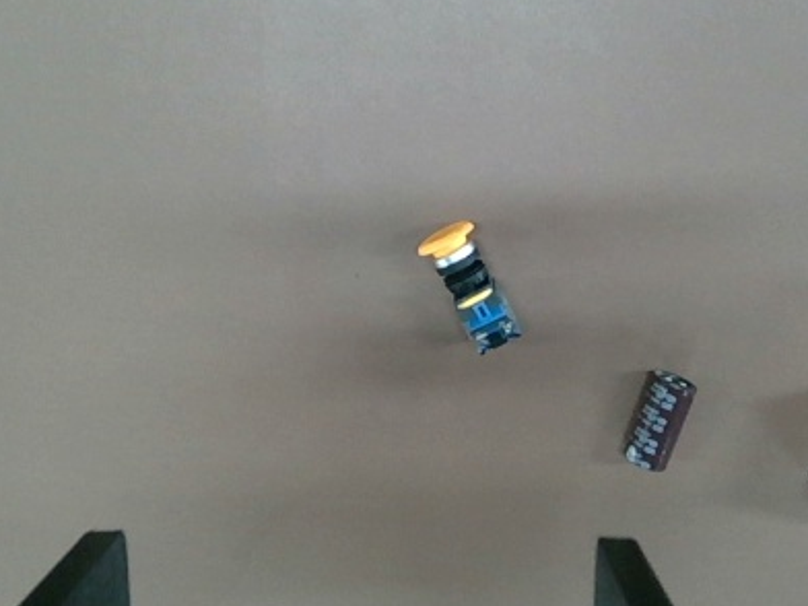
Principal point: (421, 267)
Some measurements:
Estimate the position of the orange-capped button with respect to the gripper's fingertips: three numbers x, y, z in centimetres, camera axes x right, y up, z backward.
(4.0, 4.7, -33.3)
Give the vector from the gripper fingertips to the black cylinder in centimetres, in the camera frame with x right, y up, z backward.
(16.4, -3.9, -35.1)
